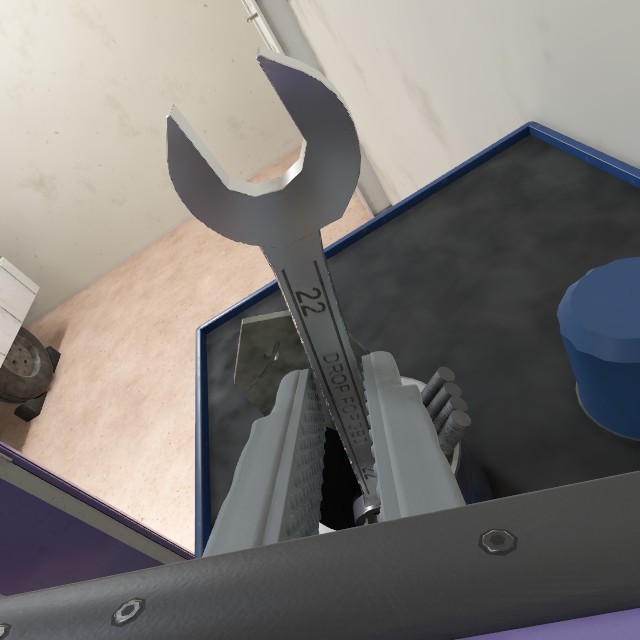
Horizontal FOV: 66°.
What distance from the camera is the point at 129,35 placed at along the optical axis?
3.130m

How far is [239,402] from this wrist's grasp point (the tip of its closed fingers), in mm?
321

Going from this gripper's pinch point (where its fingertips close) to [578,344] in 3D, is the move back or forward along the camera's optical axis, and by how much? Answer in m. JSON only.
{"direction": "forward", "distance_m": 0.068}

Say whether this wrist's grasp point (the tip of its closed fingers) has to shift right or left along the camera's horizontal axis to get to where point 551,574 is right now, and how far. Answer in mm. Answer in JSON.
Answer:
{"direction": "right", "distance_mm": 18}

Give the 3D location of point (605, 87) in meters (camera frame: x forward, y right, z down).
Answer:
(0.397, 0.231, -0.188)

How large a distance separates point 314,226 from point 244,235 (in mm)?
19

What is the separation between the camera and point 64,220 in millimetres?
3713

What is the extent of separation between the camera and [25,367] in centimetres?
301.5

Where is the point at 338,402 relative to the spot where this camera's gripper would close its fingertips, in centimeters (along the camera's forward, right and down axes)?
(0.3, -0.2, 0.5)

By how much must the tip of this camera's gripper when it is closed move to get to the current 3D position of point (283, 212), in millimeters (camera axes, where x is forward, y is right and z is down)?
(-56, -18, -55)

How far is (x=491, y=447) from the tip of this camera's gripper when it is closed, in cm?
18.4

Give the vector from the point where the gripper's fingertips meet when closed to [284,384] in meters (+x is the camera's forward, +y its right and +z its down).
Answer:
(-0.014, -0.021, -0.004)

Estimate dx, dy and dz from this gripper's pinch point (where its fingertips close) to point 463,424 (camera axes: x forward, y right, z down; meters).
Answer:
(0.046, 0.059, 0.022)

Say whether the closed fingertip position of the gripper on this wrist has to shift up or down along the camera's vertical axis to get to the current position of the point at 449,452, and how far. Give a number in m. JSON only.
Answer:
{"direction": "down", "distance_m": 0.039}

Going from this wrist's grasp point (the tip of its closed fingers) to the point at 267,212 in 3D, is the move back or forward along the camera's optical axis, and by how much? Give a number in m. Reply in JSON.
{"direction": "back", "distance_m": 0.056}

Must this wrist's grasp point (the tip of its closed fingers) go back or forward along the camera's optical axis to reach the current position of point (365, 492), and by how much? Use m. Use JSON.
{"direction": "forward", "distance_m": 0.054}

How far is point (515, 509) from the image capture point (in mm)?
67

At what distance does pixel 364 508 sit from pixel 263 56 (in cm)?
21.3

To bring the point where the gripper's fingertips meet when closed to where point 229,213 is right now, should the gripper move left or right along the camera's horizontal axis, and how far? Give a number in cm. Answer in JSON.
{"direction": "left", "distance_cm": 3.2}
